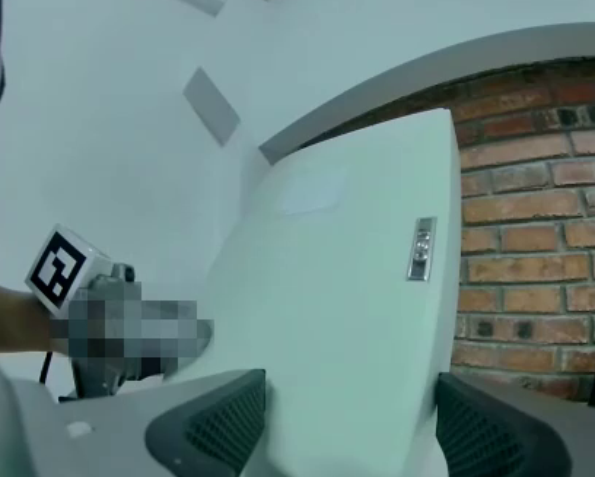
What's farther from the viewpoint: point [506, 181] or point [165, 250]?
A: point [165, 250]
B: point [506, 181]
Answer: A
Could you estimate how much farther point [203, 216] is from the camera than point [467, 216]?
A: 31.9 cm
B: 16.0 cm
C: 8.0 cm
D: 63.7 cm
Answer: A
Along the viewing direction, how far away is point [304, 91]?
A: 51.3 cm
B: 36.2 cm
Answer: A
